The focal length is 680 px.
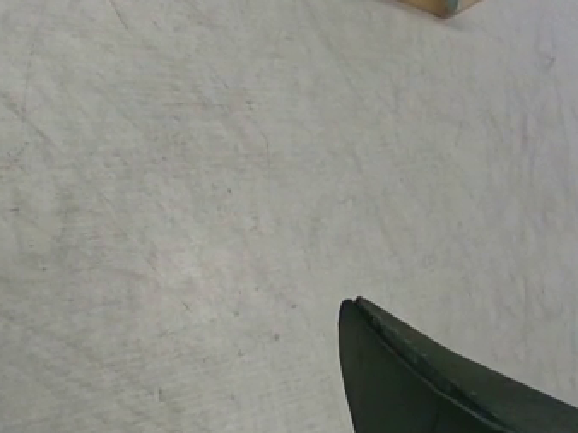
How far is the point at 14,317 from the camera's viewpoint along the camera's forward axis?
24.5cm

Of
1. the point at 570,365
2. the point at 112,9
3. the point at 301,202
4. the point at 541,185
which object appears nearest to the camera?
the point at 112,9

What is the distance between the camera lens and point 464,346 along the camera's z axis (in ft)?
1.372

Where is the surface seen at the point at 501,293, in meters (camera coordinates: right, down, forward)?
(0.136, 0.050, 0.459)

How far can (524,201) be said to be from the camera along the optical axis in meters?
0.509

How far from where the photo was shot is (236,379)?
304 millimetres

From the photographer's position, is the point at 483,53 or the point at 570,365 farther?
the point at 483,53

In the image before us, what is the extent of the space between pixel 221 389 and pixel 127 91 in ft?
0.471

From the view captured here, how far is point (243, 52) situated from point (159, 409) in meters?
0.195

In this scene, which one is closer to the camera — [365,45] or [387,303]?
[387,303]

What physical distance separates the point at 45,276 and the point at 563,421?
0.707ft

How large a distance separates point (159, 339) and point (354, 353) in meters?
0.161

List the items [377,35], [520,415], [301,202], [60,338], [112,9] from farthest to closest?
[377,35]
[301,202]
[112,9]
[60,338]
[520,415]

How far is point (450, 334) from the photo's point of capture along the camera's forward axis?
1.356ft

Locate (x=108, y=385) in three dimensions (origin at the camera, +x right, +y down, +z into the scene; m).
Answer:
(-0.073, 0.068, 0.262)

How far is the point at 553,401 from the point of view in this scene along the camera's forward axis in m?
0.093

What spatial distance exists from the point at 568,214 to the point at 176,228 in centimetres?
35.4

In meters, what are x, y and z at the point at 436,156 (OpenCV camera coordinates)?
(0.094, -0.038, 0.456)

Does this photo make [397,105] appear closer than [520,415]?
No

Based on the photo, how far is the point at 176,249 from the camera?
0.303m

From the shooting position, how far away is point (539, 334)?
0.473 metres

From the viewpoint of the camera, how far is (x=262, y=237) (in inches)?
13.34

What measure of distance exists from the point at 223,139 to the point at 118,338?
11.8 cm
